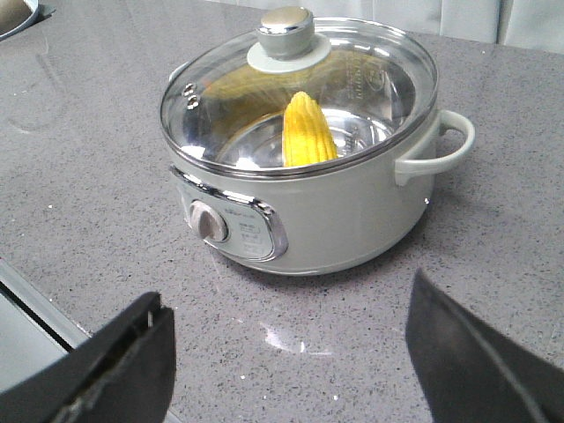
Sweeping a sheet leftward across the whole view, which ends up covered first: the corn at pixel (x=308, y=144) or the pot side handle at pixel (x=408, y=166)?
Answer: The pot side handle
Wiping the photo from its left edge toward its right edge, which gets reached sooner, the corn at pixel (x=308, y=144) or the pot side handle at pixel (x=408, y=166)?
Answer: The corn
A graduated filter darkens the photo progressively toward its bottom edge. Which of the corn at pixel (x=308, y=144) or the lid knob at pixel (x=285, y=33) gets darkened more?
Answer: The corn
